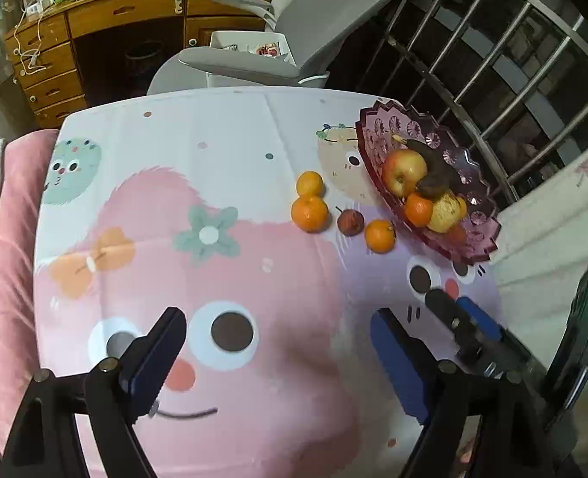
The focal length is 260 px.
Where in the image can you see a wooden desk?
(127, 11)

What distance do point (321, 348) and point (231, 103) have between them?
36.2cm

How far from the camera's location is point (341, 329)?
0.268 meters

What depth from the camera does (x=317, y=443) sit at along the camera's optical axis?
21.1 centimetres

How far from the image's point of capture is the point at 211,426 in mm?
194

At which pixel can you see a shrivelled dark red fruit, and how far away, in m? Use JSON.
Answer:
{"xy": [350, 222], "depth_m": 0.296}

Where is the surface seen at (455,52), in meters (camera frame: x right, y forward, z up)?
(0.412, 0.437, 0.459)

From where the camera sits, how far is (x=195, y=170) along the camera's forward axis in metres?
0.298

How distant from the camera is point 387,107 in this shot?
355 mm

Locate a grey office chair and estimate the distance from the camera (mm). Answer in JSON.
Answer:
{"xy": [319, 28], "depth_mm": 476}

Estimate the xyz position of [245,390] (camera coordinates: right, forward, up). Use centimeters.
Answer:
(-4.4, 21.8, -14.4)

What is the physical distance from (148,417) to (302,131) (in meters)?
0.412

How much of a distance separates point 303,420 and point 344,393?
5.2 centimetres

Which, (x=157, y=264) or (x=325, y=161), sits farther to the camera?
(x=325, y=161)

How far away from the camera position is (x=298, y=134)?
367mm

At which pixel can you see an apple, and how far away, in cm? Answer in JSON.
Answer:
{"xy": [403, 172], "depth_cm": 31.2}

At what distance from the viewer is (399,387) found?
8.2cm

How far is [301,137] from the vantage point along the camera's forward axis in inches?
14.39

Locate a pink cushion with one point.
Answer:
[16, 208]

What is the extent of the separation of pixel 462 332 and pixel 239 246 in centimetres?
22.4

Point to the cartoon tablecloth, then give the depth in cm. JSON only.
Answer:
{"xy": [234, 174], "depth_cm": 30.9}

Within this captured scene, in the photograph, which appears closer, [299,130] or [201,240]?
[201,240]

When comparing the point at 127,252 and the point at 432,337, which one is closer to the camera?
the point at 127,252
